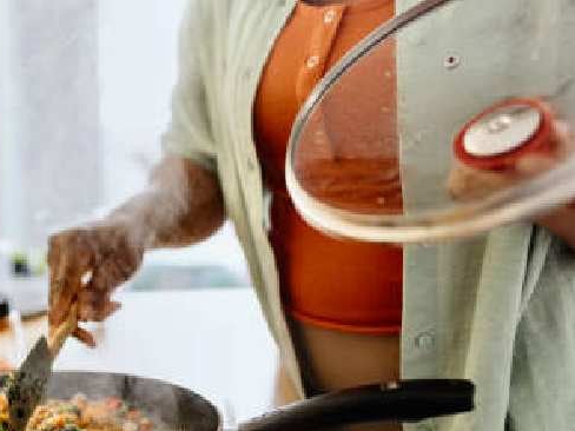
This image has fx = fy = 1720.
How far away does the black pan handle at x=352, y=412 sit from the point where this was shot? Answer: Depth: 1.28 meters.
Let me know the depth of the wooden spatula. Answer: It's 1.37 meters away.
